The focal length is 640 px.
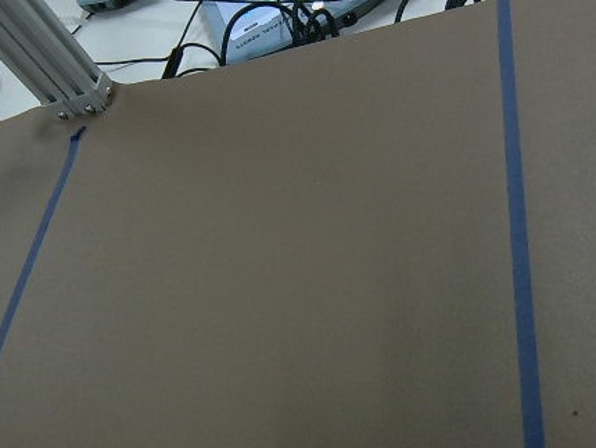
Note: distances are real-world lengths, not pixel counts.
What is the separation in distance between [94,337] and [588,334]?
1.098 ft

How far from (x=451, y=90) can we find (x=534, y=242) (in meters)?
0.149

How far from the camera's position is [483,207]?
1.330ft

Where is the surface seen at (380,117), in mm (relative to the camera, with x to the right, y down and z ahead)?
(63, -81, 488)

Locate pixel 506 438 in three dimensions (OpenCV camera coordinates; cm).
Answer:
(10.7, 11.0, 31.8)

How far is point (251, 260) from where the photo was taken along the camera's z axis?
45.6cm

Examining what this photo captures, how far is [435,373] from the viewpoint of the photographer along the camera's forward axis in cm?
35.3

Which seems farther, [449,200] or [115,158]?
[115,158]

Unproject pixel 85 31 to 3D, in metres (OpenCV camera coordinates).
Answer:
(-0.317, -0.287, 0.991)

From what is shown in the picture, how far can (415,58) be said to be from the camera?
51.0 cm

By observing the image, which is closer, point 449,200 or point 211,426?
point 211,426

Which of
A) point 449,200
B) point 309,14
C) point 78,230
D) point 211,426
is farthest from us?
point 309,14

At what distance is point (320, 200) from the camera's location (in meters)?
0.464

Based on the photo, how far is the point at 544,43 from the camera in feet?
1.530

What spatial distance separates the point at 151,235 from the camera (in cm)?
51.2

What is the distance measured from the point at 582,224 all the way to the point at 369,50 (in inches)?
9.62

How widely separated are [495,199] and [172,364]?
239 mm

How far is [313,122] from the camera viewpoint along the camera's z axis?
51.3 cm

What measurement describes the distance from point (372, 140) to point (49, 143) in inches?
13.47

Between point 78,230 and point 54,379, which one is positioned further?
point 78,230

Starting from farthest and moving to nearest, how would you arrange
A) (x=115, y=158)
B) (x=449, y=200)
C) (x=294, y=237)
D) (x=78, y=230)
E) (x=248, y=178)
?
(x=115, y=158), (x=78, y=230), (x=248, y=178), (x=294, y=237), (x=449, y=200)

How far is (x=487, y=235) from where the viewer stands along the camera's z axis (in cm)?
39.3

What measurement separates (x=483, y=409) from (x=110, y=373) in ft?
0.840
